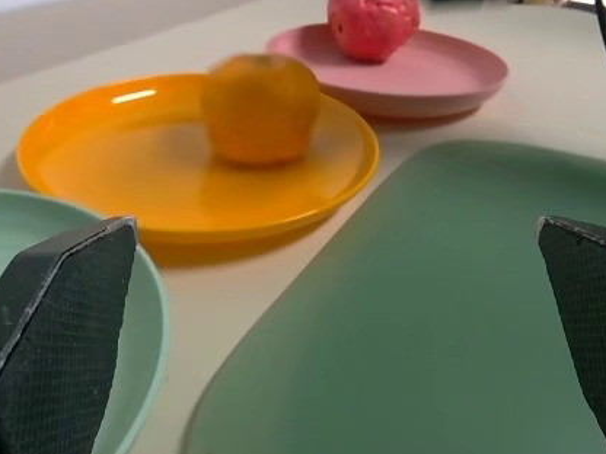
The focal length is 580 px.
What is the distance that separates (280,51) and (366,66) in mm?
72

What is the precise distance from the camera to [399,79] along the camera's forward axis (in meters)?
0.451

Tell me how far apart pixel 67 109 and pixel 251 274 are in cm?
17.3

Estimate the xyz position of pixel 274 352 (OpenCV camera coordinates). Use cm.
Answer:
(-1.0, 4.5, 21.1)

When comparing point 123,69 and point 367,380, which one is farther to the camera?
point 123,69

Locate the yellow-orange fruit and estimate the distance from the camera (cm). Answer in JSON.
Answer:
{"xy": [261, 106], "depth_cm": 30.4}

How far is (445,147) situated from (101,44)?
13.14 inches

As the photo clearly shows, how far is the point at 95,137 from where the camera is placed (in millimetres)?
338

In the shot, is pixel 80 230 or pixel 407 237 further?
pixel 407 237

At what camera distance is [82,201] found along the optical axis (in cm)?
28.1

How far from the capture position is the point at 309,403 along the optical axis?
19.3 cm

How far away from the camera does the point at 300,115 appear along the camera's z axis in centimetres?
31.4

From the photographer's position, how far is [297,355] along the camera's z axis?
0.211 metres

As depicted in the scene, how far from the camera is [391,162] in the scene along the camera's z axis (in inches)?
13.44

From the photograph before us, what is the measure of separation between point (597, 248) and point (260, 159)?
249 millimetres

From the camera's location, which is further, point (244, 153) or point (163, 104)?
point (163, 104)

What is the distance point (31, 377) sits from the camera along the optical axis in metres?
0.064

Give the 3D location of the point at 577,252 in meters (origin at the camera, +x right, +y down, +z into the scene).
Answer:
(0.042, 0.004, 0.090)
